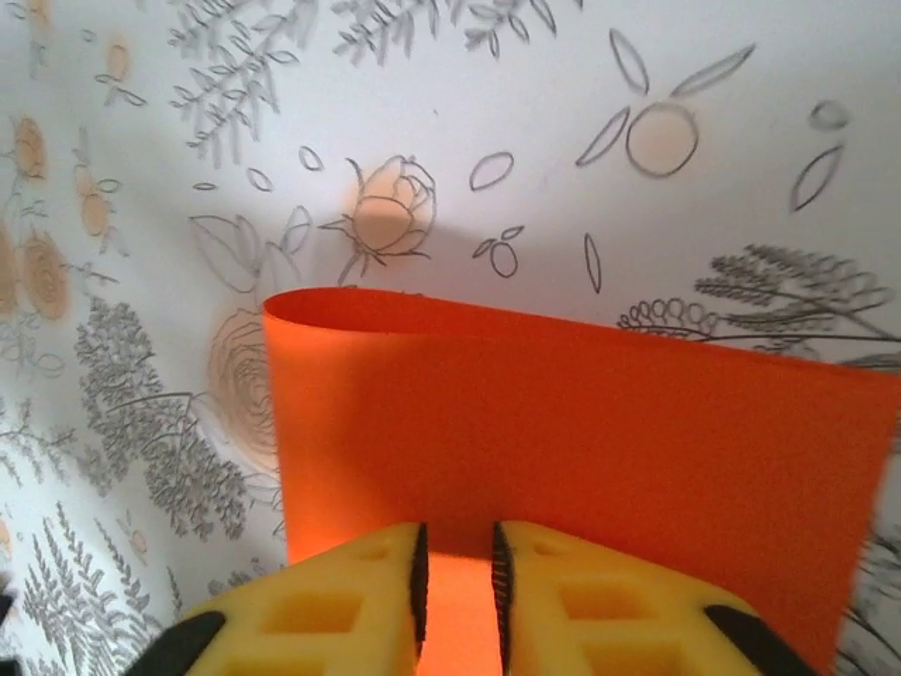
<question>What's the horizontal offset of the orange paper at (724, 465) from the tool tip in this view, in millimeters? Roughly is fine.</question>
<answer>right by 33 millimetres</answer>
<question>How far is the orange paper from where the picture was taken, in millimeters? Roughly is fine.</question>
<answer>around 70 millimetres</answer>
